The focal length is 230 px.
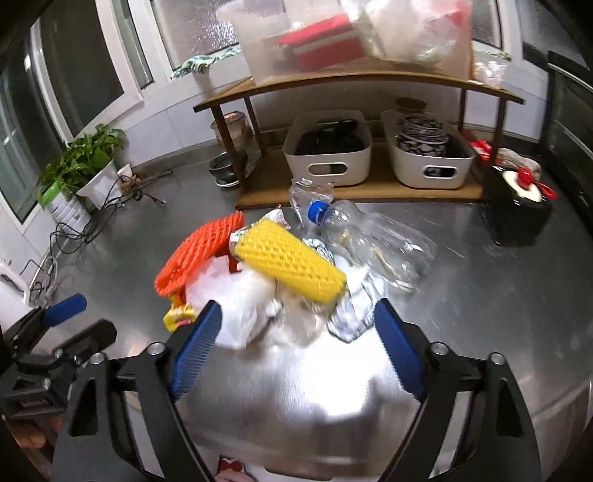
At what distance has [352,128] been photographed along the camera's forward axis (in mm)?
432

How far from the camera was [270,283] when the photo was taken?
0.684 feet

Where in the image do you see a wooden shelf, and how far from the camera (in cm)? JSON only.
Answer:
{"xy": [355, 76], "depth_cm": 19.9}

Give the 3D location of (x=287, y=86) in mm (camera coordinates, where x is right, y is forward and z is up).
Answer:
(-9, 221, 184)

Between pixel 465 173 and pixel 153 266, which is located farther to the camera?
pixel 153 266

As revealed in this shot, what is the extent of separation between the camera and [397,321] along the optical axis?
3.50 inches

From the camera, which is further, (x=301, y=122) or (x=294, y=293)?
(x=301, y=122)

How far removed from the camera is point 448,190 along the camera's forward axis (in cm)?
30.9

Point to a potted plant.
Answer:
(89, 163)

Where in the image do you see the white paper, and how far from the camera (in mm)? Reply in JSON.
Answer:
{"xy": [237, 308], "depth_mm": 190}

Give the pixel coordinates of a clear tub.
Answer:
[334,37]

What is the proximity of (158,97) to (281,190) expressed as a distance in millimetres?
463

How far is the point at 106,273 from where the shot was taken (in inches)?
14.25

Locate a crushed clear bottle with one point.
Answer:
(371, 237)

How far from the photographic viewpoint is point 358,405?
0.546ft

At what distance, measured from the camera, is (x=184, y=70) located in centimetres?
38.8

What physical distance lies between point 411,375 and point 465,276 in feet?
0.742

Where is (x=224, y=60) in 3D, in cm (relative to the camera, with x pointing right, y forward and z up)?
(-16.0, 37.1, 41.2)

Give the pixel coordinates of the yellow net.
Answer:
(293, 263)

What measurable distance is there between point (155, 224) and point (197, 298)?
321 millimetres

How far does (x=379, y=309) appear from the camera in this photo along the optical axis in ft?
0.349

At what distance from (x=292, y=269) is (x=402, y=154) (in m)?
0.245

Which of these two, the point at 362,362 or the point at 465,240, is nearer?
the point at 362,362
